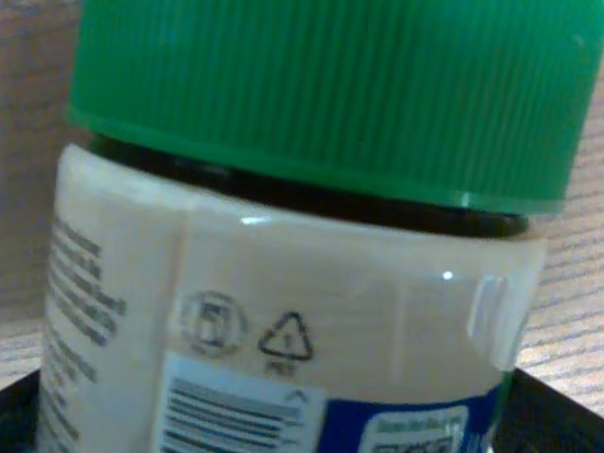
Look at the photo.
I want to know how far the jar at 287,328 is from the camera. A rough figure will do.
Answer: About 5 cm
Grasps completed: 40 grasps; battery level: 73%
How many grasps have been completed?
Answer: 40 grasps
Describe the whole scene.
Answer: A plastic container with a ribbed green cap and a pale label fills most of the view. The label carries small dark print, a recycling symbol, a barcode and a blue area. Behind it is a surface with a wood-grain look, and there are dark shapes at the lower left and right.
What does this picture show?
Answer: It shows a close-up of a green-capped container with a pale label against a wood-grain surface.
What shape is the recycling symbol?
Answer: It is a triangle.
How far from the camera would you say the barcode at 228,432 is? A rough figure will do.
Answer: About 6 cm
